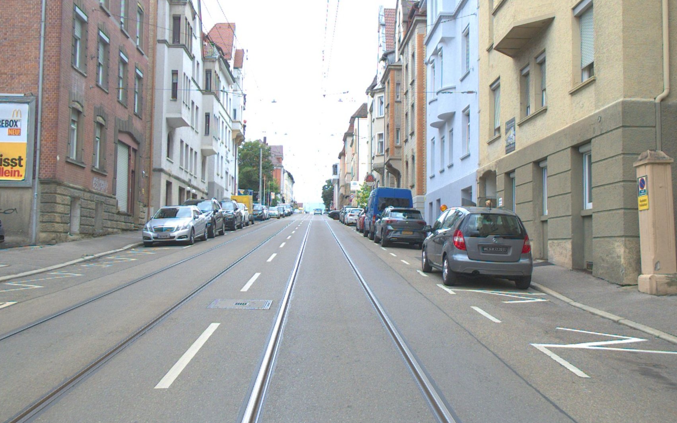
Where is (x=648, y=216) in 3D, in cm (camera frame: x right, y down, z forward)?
(578, 8, 1208)

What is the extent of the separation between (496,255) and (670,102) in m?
4.58

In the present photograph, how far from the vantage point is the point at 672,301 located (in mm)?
10866

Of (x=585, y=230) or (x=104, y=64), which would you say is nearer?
(x=585, y=230)

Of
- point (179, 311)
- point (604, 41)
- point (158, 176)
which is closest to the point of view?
point (179, 311)

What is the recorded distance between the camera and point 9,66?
71.6 feet

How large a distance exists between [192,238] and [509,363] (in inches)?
755

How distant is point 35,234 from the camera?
2149 cm

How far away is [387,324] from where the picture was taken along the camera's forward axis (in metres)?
8.50

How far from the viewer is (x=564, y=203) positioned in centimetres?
1609

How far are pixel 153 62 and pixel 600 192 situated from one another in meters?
29.3

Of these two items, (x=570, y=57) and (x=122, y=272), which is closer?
(x=122, y=272)

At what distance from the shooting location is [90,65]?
24671mm

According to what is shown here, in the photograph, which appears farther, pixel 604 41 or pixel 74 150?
pixel 74 150

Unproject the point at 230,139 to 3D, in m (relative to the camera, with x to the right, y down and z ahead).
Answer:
(-11.12, -7.09, 66.23)

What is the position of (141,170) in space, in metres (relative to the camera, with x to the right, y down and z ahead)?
(-9.85, -1.93, 32.05)

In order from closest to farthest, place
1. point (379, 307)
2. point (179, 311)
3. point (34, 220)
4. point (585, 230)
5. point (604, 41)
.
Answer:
1. point (179, 311)
2. point (379, 307)
3. point (604, 41)
4. point (585, 230)
5. point (34, 220)

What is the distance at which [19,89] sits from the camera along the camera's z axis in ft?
71.5

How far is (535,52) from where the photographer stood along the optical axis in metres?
18.5

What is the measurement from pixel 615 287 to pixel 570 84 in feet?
17.9

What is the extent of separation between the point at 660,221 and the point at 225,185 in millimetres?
52970

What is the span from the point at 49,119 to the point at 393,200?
15.0m

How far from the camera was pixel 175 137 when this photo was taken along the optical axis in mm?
40148
